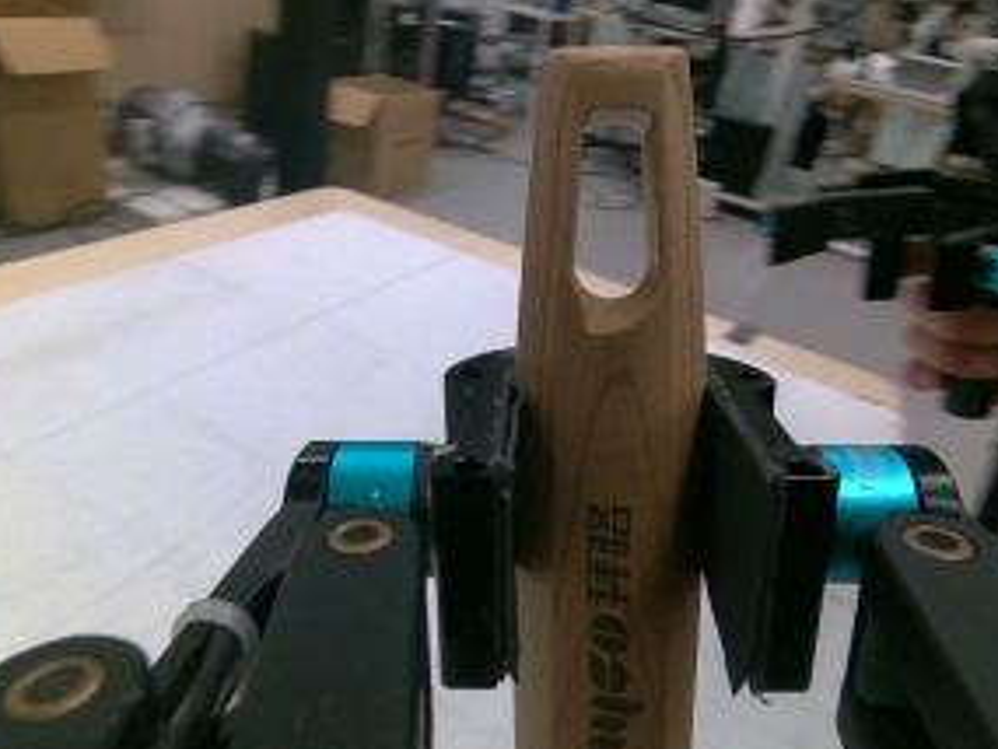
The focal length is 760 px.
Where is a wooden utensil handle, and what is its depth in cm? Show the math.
Pixel: (604, 397)
Endpoints: (523, 423), (698, 423)
Size in pixels = 698 − 523 = 175 px
Physical size ≈ 1.9 cm
Distance from the camera = focal length × physical size / size in pixels = 760 × 1.9 / 175 = 8.3 cm
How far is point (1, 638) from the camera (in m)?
0.254
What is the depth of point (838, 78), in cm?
331.2
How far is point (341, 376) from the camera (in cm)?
44.3
